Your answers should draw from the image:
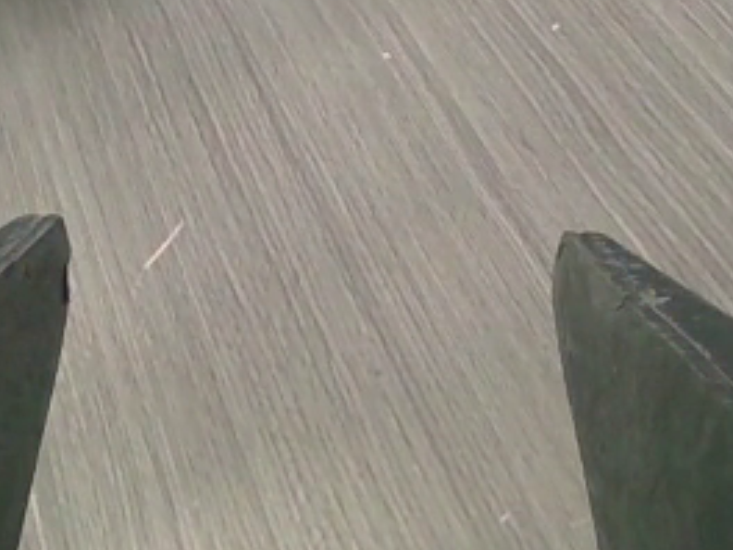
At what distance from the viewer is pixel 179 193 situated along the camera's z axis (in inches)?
17.55

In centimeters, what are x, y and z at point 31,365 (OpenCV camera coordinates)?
(-4.1, 1.1, 13.5)

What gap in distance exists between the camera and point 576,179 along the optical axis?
1.365 feet

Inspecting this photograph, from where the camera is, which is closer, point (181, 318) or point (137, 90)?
point (181, 318)

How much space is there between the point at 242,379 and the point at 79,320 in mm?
73

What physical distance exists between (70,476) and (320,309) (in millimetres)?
106

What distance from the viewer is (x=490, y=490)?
14.26 inches

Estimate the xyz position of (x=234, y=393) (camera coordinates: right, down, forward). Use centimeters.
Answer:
(-4.7, 4.1, 39.5)

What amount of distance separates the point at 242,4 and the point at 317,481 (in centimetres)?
23.3

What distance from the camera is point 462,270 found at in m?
0.405

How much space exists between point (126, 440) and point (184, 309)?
0.175ft

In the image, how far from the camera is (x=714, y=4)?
0.448m

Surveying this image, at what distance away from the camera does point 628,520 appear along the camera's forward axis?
119 mm

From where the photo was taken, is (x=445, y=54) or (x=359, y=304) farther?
(x=445, y=54)

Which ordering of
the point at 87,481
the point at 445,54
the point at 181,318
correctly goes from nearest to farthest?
the point at 87,481, the point at 181,318, the point at 445,54

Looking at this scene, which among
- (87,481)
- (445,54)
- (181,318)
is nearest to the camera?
(87,481)

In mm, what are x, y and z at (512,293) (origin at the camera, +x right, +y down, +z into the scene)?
(52, 6, 397)

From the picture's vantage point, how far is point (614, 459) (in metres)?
0.124

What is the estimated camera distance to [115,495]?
38.3 cm

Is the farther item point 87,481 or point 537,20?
point 537,20

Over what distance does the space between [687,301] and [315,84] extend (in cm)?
36.2

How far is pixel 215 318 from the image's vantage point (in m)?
0.412

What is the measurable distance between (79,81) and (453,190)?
186 mm
